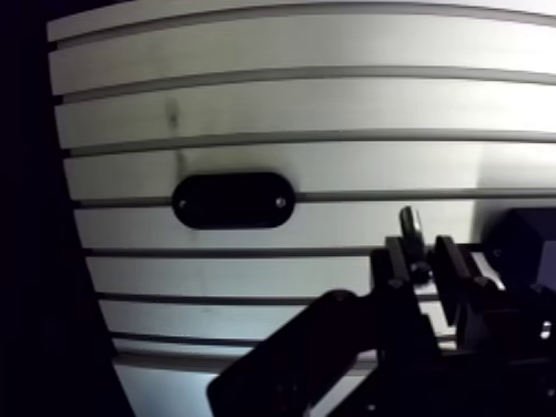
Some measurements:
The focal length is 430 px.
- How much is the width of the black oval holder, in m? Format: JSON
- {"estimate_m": 0.046}
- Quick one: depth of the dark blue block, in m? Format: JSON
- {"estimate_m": 0.291}
